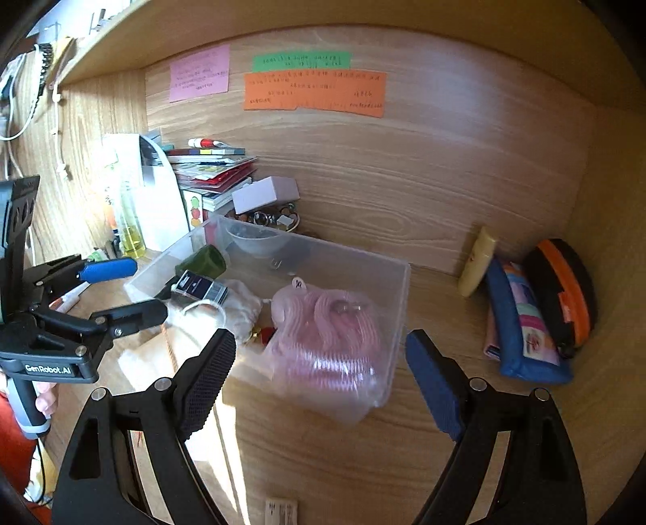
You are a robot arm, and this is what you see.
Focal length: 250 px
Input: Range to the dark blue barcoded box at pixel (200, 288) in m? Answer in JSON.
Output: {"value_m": 0.217}
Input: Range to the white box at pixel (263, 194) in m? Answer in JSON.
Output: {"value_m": 0.314}
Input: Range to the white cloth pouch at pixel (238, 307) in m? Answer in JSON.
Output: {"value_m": 0.228}
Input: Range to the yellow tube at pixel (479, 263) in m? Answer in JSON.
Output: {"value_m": 0.284}
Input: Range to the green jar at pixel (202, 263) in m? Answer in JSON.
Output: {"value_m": 0.256}
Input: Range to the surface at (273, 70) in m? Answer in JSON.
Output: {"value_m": 0.267}
